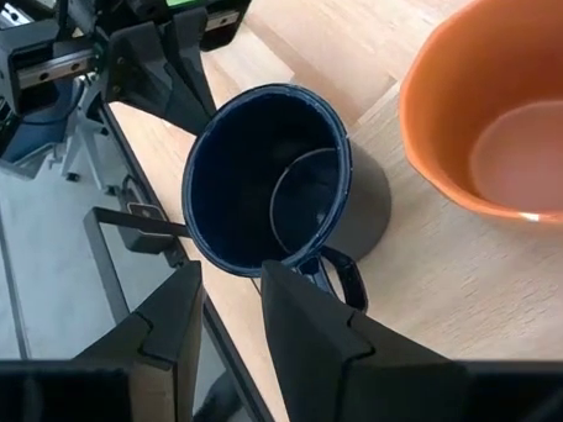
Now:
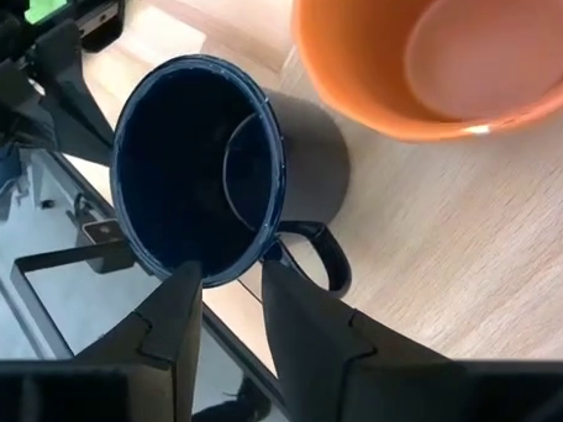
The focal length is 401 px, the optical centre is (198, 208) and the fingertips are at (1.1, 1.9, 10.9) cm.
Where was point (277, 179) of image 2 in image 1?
[335, 208]
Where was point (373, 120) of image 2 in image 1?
[442, 183]
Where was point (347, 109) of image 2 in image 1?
[424, 168]
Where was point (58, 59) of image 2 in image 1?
[184, 38]
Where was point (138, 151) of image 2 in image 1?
[220, 144]
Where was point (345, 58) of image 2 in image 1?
[429, 130]
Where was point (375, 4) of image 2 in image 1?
[466, 95]
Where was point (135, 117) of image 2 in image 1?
[230, 116]
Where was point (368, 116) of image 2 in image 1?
[439, 179]
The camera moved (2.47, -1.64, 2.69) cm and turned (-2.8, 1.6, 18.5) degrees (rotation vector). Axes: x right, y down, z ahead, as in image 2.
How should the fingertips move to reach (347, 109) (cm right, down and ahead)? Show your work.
In image 1: (424, 168)
Lens distortion: small
With the camera's turn undone = (424, 168) rotated by (2.8, -1.6, -18.5) degrees = (385, 81)
Disparity in x = 385 - 347 = 38 px
Pixels from centre = 385 - 198 = 187 px
Depth = (focal length · move right - pixels from centre · move ahead) / disparity = (401 · 2.47 - 187 · 2.69) / 38 = (990.47 - 503.03) / 38 = 487.44 / 38 = 12.8 cm
Right of the camera = (x - centre x) · depth / focal length = (347 - 198) · 12.8 / 401 = 4.8 cm
Down from the camera = (y - centre y) · depth / focal length = (109 - 208) · 12.8 / 401 = -3.2 cm
From the fingertips = (right, down, depth) - fingertips = (4.8, -3.2, 12.8) - (1.1, 1.9, 10.9) = (3.7, -5.1, 1.9) cm
Between the fingers? no
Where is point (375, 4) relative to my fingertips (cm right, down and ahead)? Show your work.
In image 1: (466, 95)
Lens distortion: small
With the camera's turn undone = (466, 95) rotated by (2.8, -1.6, -18.5) degrees = (403, -2)
Disparity in x = 403 - 375 = 28 px
Pixels from centre = 403 - 198 = 205 px
Depth = (focal length · move right - pixels from centre · move ahead) / disparity = (401 · 2.47 - 205 · 2.69) / 28 = (990.47 - 551.45) / 28 = 439.02 / 28 = 15.7 cm
Right of the camera = (x - centre x) · depth / focal length = (375 - 198) · 15.7 / 401 = 6.9 cm
Down from the camera = (y - centre y) · depth / focal length = (4 - 208) · 15.7 / 401 = -8.0 cm
From the fingertips = (right, down, depth) - fingertips = (6.9, -8.0, 15.7) - (1.1, 1.9, 10.9) = (5.8, -9.9, 4.8) cm
Between the fingers? no
